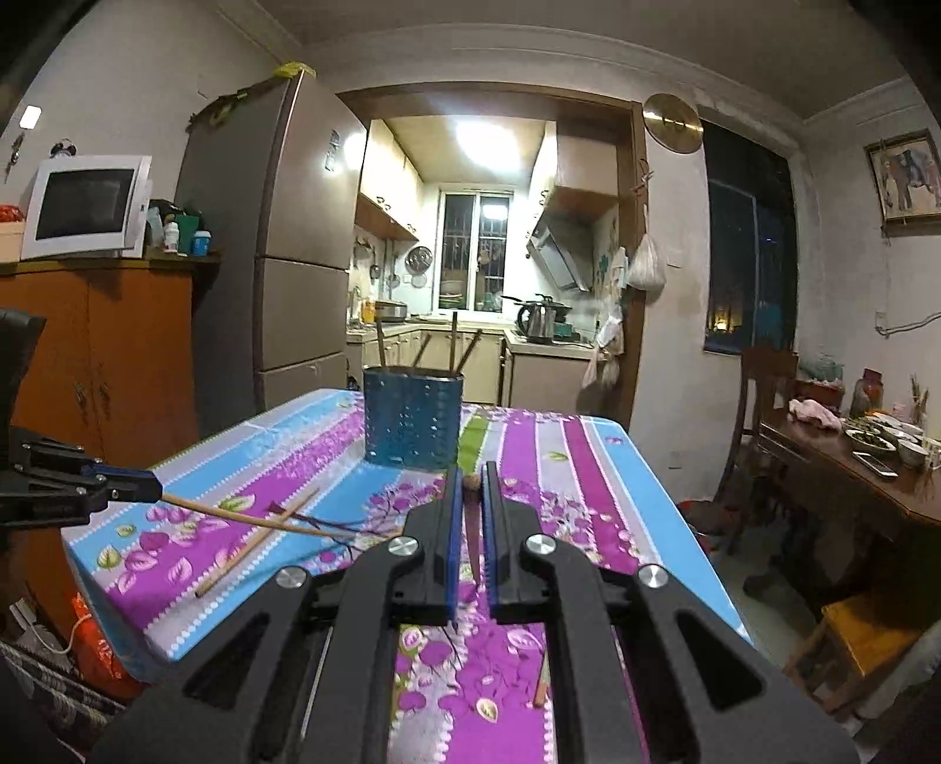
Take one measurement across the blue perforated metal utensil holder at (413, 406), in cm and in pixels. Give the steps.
Real span: about 14.2 cm
Edge pixels: (365, 414), (459, 421)
Span in pixels = sqrt((459 - 365)^2 + (421 - 414)^2) = 94 px
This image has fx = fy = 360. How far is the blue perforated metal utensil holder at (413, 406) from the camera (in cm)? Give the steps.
Depth = focal length * real span / span in pixels = 360 * 14.2 / 94 = 54.4 cm
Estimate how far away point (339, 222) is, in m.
1.293
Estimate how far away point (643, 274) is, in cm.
141.8
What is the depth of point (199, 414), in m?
1.039
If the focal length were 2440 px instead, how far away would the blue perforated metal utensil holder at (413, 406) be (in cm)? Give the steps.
Depth = focal length * real span / span in pixels = 2440 * 14.2 / 94 = 368.6 cm
